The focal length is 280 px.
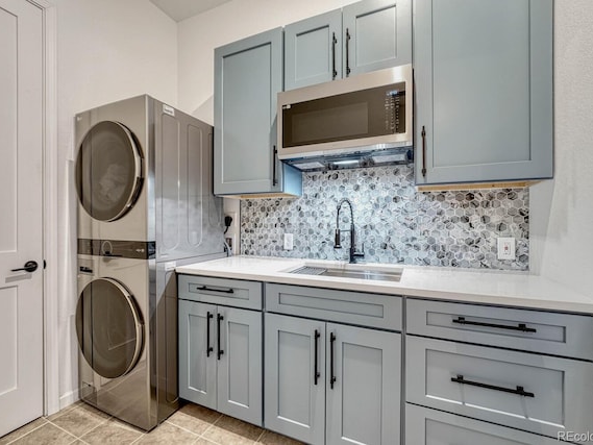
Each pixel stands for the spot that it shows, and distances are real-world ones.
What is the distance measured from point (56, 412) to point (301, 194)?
2153mm

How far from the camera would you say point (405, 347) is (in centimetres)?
123

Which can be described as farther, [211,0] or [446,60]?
[211,0]

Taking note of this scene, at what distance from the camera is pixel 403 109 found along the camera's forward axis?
143cm

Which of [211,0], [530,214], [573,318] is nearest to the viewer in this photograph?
[573,318]

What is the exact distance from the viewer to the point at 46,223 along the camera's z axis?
1.76 metres

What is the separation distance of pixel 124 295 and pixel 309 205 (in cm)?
134

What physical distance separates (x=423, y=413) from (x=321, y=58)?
6.28 ft

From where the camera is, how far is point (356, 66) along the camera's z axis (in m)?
1.63

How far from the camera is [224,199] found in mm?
2372

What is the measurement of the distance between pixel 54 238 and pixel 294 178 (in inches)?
63.5

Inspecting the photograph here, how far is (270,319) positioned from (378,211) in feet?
3.28

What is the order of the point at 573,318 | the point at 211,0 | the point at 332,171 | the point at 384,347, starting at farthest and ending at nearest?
the point at 211,0 → the point at 332,171 → the point at 384,347 → the point at 573,318

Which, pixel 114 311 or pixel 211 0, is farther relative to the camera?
pixel 211 0

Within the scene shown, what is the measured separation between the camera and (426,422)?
3.94ft

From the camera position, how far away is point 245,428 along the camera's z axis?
1.68 meters

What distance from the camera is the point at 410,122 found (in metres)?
1.42

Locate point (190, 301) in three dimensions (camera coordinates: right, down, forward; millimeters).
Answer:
(-674, 501, 1774)

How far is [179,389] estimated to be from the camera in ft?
5.91

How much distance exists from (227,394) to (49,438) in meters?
1.01

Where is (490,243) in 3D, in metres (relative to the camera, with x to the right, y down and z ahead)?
(1.12, 0.12, 1.66)

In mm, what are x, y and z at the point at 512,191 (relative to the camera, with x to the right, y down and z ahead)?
(1215, -177, 1622)

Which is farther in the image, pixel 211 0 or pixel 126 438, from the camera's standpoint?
pixel 211 0
